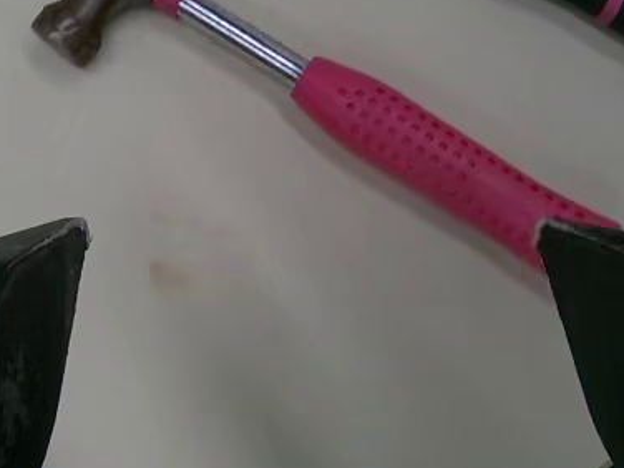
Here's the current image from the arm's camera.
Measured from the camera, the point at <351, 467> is 7.2 inches away.
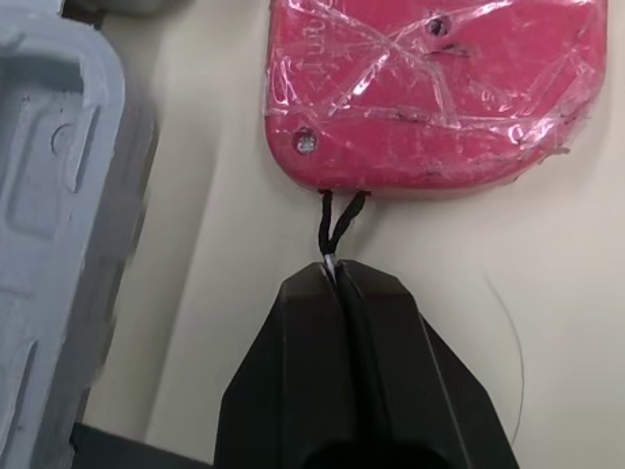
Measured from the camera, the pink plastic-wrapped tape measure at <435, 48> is 3.6 inches away.
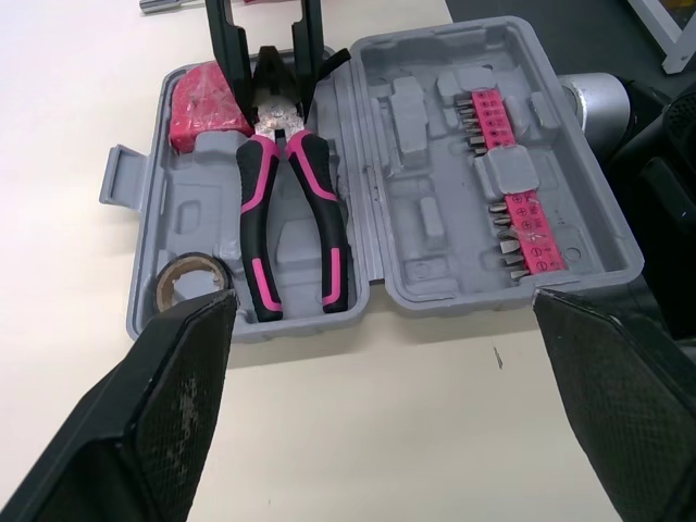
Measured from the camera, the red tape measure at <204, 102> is 10.5 inches away.
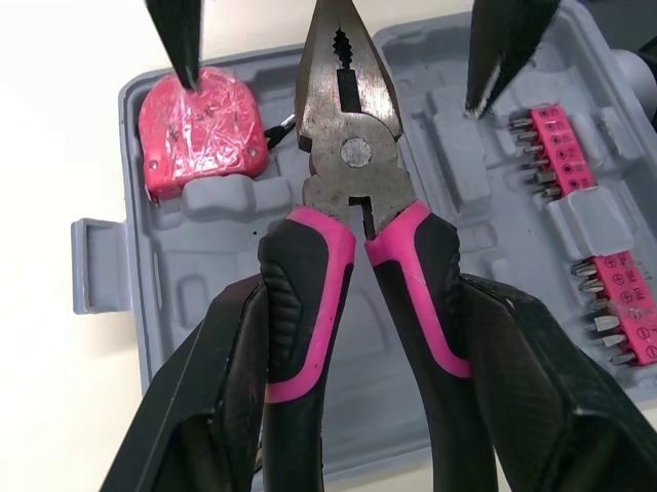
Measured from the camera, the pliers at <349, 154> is 3.8 inches away.
